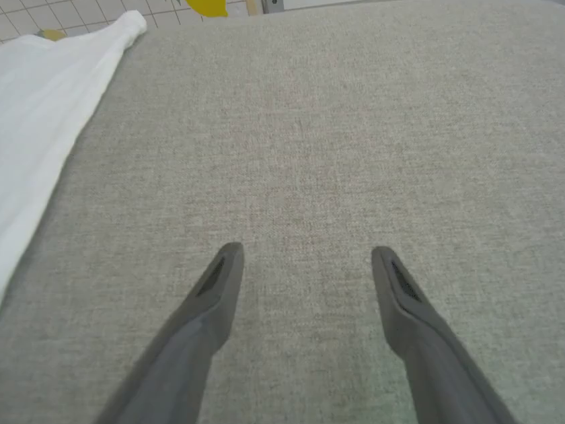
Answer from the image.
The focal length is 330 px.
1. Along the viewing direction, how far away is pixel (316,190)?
Roughly 13.2 centimeters from the viewpoint.
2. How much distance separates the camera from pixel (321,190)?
Looks like 13.1 centimeters.
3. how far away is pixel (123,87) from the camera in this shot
The camera is 19.4 centimeters from pixel (123,87).
